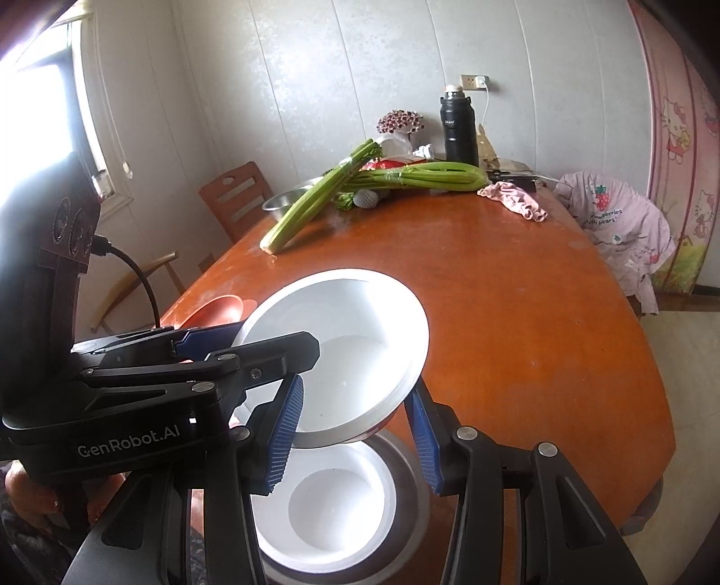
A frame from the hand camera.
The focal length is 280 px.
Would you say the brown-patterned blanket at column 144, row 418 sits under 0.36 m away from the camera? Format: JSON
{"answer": null}
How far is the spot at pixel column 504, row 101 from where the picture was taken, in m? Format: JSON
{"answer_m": 0.798}
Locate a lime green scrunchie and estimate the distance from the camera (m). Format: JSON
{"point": null, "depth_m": null}
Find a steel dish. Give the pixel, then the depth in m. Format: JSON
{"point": [405, 485], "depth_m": 0.155}
